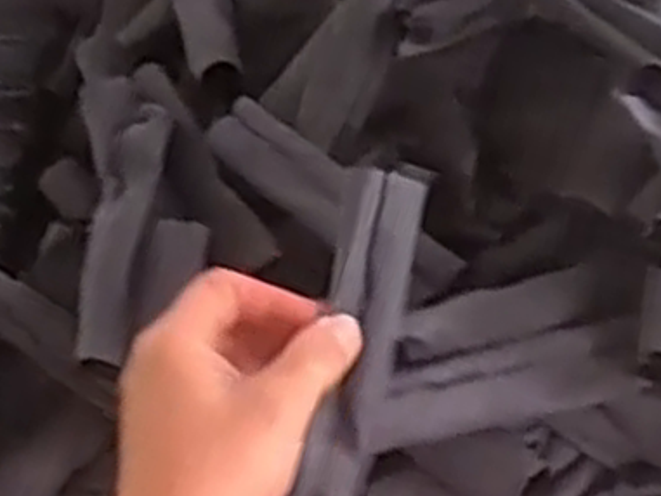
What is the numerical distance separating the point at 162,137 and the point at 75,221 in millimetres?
64

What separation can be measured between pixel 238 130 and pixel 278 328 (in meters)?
0.186

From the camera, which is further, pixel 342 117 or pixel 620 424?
pixel 342 117

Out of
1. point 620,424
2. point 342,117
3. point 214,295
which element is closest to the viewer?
point 214,295

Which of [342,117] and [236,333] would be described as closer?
[236,333]

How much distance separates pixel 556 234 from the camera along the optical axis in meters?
0.615

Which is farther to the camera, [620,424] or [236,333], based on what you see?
[620,424]

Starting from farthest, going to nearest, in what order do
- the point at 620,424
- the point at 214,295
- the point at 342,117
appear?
the point at 342,117 > the point at 620,424 > the point at 214,295

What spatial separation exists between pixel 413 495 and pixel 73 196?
261 mm

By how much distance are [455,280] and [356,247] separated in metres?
0.115

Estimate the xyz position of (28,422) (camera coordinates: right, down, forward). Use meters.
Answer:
(-0.157, 0.091, 0.649)

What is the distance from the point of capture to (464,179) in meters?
0.605

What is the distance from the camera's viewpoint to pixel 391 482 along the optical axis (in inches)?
21.50

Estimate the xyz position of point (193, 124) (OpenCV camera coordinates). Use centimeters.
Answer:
(-7.1, -6.4, 64.6)

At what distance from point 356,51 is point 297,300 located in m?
0.181

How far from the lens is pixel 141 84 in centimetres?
67.1

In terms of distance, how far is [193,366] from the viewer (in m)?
0.434

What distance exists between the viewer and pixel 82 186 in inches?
27.01

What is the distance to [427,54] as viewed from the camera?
0.641 metres

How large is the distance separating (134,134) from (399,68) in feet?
0.463

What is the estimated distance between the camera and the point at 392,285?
19.12 inches

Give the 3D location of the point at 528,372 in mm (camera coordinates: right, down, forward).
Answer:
(85, 53, 535)

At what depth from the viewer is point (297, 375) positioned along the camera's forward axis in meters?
0.440
